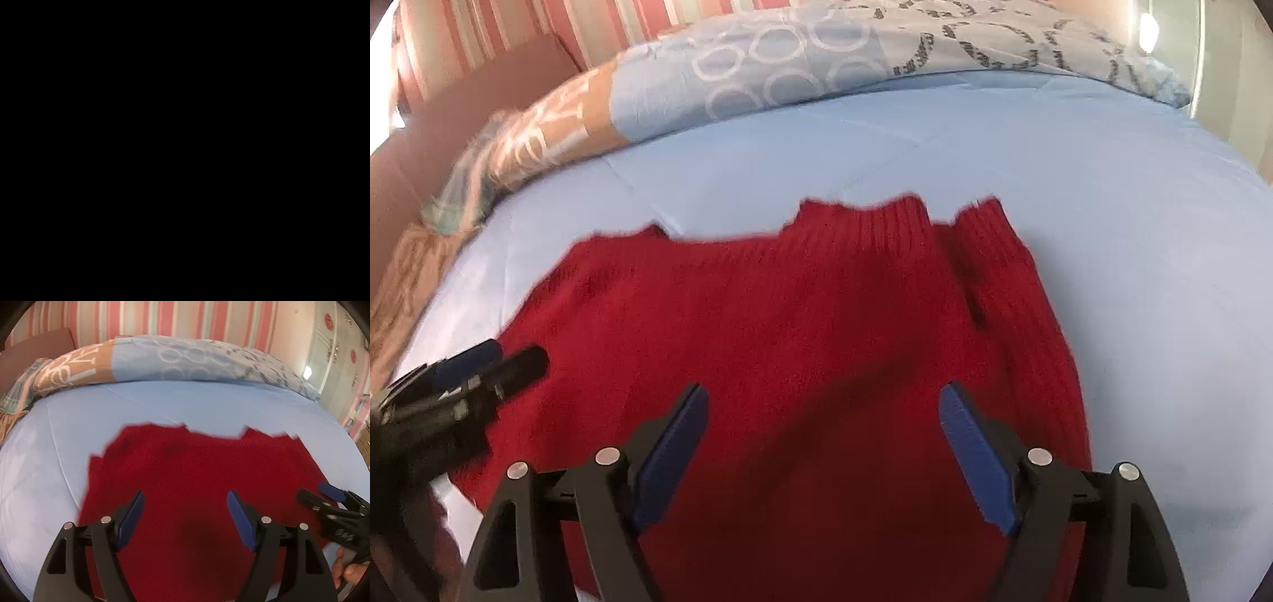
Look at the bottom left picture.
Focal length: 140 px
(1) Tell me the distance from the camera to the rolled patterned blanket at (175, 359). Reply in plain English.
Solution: Roughly 45.0 cm from the viewpoint.
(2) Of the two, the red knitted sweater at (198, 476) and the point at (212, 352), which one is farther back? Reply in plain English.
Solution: The point at (212, 352) lies farther out.
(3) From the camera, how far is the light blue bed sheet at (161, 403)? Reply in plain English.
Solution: The camera is 36.6 cm from the light blue bed sheet at (161, 403).
